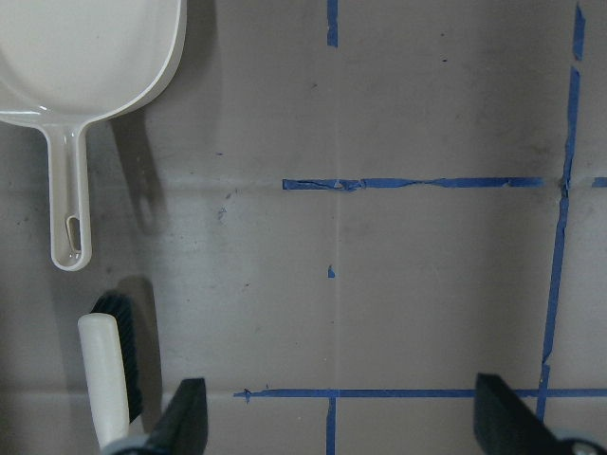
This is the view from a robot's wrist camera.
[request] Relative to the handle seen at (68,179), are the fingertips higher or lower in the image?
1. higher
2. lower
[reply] 2
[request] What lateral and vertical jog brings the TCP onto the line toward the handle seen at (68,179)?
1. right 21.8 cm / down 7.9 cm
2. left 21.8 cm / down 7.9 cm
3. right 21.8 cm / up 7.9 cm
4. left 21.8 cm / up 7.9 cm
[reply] 4
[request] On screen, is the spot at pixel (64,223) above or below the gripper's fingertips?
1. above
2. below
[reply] 1
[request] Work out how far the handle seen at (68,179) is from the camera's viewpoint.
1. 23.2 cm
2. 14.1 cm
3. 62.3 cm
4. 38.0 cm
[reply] 4
